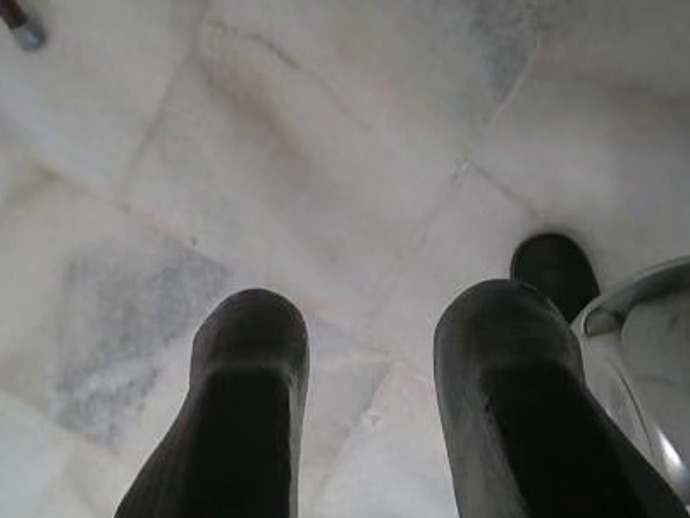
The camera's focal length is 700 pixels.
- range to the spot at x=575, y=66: 57.7 cm
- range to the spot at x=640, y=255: 58.2 cm
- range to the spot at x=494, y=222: 60.0 cm
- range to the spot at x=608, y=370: 26.9 cm
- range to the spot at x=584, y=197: 58.5 cm
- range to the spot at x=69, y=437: 70.8 cm
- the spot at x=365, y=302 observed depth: 62.8 cm
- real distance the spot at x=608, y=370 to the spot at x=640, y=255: 34.6 cm
